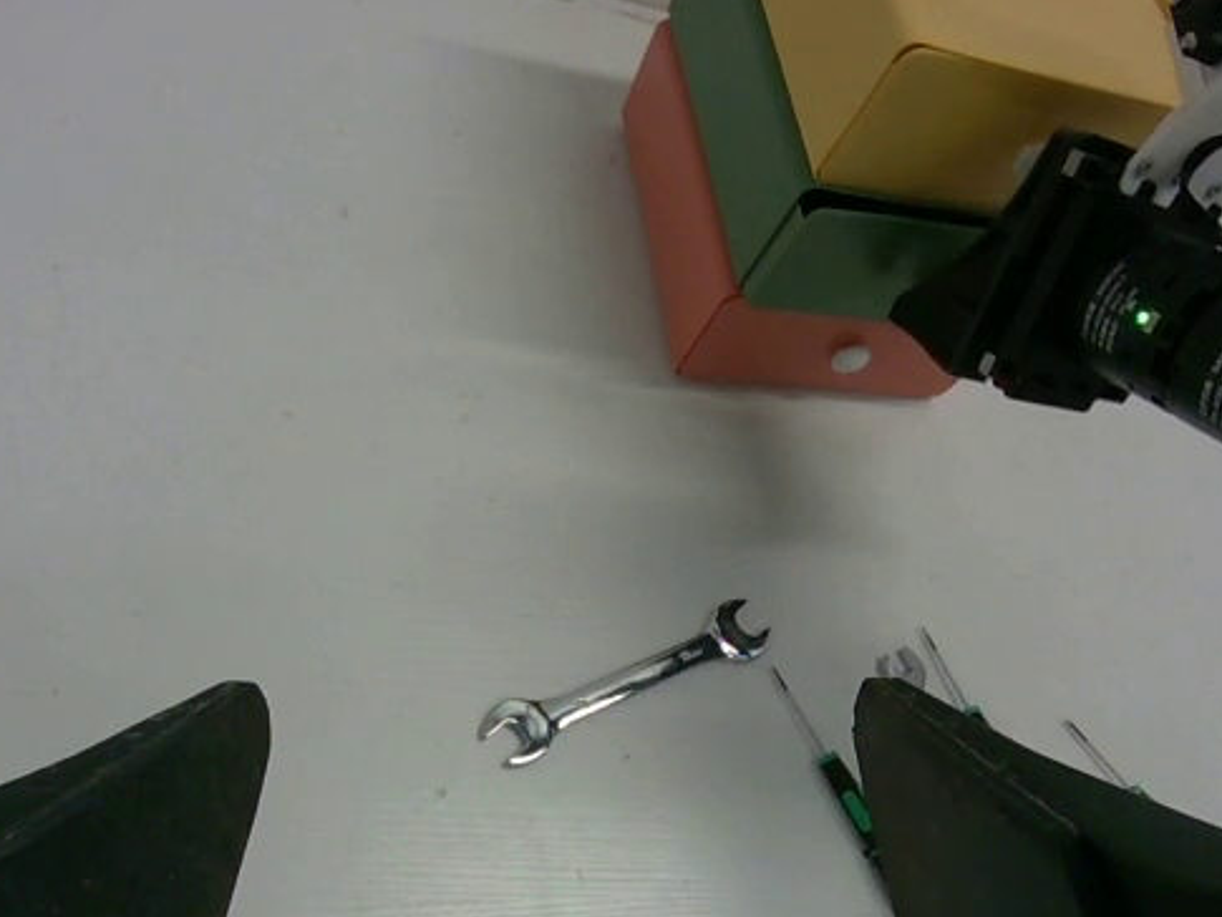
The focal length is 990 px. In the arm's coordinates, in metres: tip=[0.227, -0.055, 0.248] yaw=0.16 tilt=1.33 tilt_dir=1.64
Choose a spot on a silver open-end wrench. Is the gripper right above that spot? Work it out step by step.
Silver open-end wrench: at (535, 721)
Going straight down, the gripper lands at: (357, 906)
Gap right in the picture ≈ 0.068 m
Gap up in the picture ≈ 0.078 m
Picture right, in the arm's axes = (cos(yaw), sin(yaw)) = (cos(0.16), sin(0.16)) = (0.987, 0.159)
Picture up, in the arm's axes = (-sin(yaw), cos(yaw)) = (-0.159, 0.987)
Move = gap right * picture right + gap up * picture up = 0.068 * (0.987, 0.159) + 0.078 * (-0.159, 0.987) = (0.055, 0.088) m
Target = tip + move = (0.227, -0.055) + (0.055, 0.088) = (0.282, 0.033) m
Distance to move = sqrt(0.055^2 + 0.088^2) = 0.104 m
Lined up (within 0.02 m)? 0.104 >= 0.02, so no
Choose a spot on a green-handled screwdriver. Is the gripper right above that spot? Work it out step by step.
Green-handled screwdriver: at (827, 759)
Going straight down, the gripper lands at: (357, 906)
Gap right in the picture ≈ 0.213 m
Gap up in the picture ≈ 0.074 m
Picture right, in the arm's axes = (cos(yaw), sin(yaw)) = (cos(0.16), sin(0.16)) = (0.987, 0.159)
Picture up, in the arm's axes = (-sin(yaw), cos(yaw)) = (-0.159, 0.987)
Move = gap right * picture right + gap up * picture up = 0.213 * (0.987, 0.159) + 0.074 * (-0.159, 0.987) = (0.198, 0.107) m
Target = tip + move = (0.227, -0.055) + (0.198, 0.107) = (0.425, 0.052) m
Distance to move = sqrt(0.198^2 + 0.107^2) = 0.225 m
Lined up (within 0.02 m)? 0.225 >= 0.02, so no
